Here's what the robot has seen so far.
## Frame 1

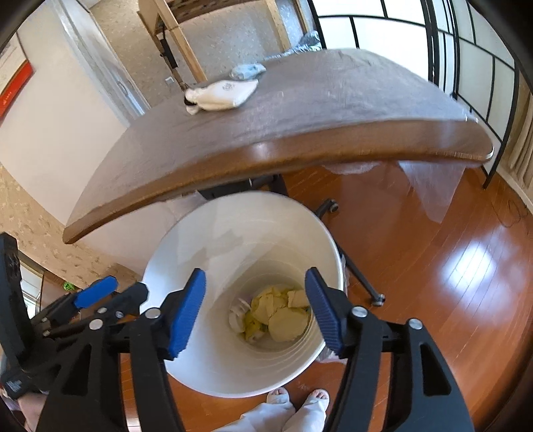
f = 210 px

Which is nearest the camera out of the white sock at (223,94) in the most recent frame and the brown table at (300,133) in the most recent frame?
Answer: brown table
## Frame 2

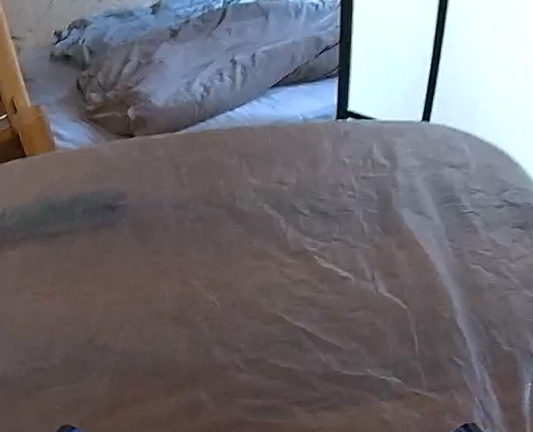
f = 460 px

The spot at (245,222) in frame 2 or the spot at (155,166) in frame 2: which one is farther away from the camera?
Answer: spot at (155,166) in frame 2
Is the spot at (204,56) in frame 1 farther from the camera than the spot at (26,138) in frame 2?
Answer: yes
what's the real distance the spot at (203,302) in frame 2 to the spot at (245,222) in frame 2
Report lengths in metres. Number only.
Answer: 0.047
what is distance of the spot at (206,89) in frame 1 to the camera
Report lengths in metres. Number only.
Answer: 0.269
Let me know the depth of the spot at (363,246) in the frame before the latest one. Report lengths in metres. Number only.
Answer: 0.936
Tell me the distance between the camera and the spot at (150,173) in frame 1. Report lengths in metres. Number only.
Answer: 0.233
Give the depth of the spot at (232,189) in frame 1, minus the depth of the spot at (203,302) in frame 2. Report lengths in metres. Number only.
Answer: 0.138
